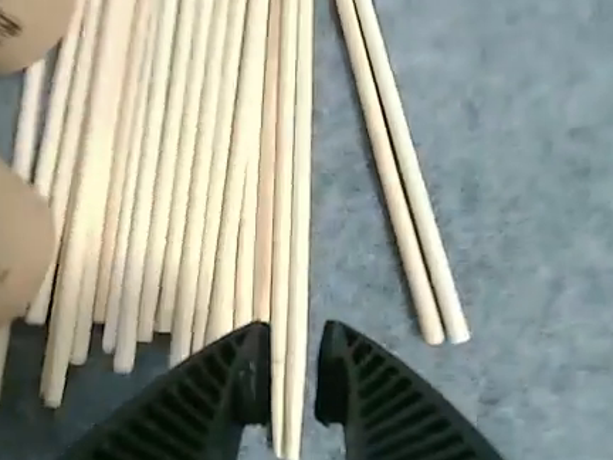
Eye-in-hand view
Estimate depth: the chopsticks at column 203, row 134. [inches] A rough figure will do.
approximately 8 inches

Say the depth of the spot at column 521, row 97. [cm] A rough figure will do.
approximately 21 centimeters

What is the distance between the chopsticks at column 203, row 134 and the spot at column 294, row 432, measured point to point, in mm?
approximately 98 millimeters

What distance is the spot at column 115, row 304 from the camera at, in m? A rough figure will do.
approximately 0.20 meters

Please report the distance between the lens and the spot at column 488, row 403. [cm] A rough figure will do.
approximately 19 centimeters

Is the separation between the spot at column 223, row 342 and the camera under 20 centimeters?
yep

